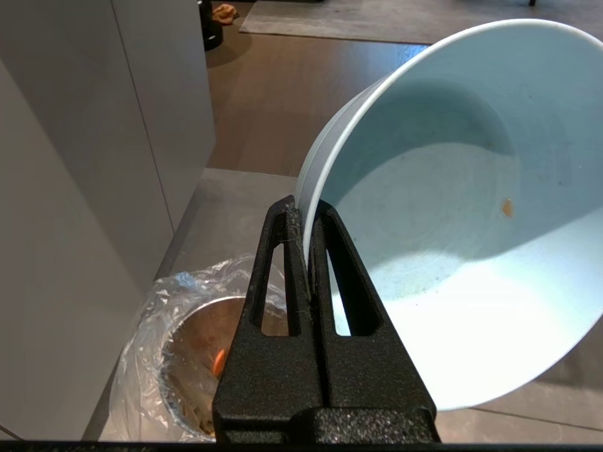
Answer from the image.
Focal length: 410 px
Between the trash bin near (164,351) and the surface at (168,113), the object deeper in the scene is the surface at (168,113).
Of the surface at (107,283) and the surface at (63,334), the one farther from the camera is the surface at (107,283).
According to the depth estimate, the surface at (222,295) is 56.8 cm from the camera.
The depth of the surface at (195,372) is 57.9 cm.
